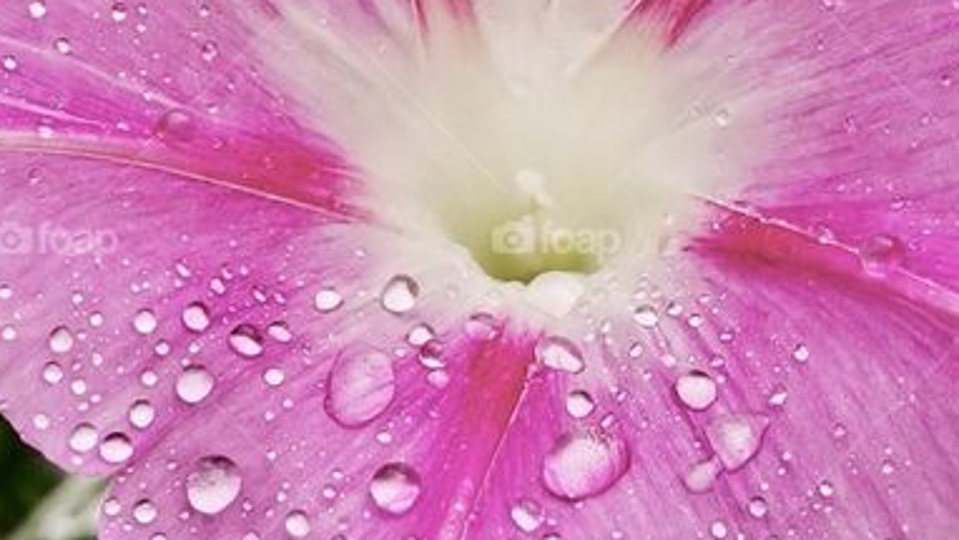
**Estimate how far from the lens the flower center at (538, 149) is. Measure in cm.**
20.0 centimeters

